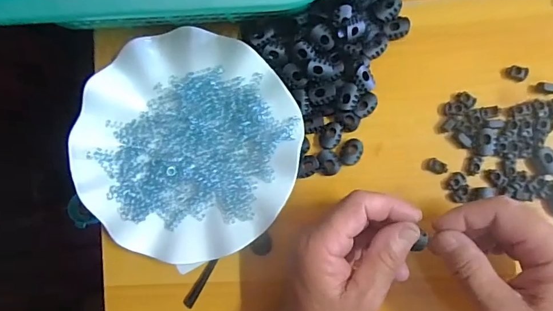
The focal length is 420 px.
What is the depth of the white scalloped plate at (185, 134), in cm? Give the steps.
Edge pixels: (185, 26), (185, 271)
Real span ≈ 20.1 cm
Span in the image = 271 - 26 = 245 px
Distance from the camera = focal length × real span / span in the image = 420 × 20.1 / 245 = 34.5 cm
